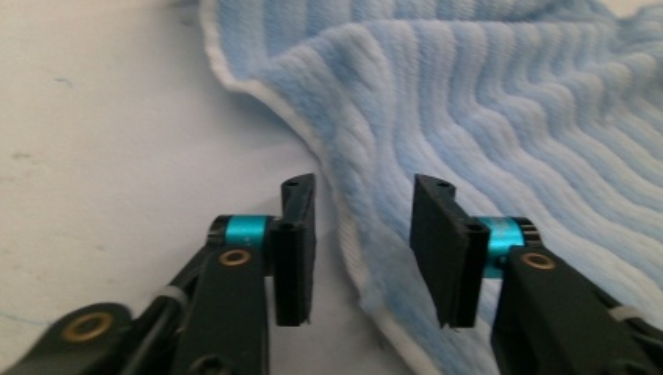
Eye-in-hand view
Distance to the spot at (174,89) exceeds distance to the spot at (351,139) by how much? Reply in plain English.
The spot at (174,89) sits deeper in the scene than the spot at (351,139), by 32 mm.

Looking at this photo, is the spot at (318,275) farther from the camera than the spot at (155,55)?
no

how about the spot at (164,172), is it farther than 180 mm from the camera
no

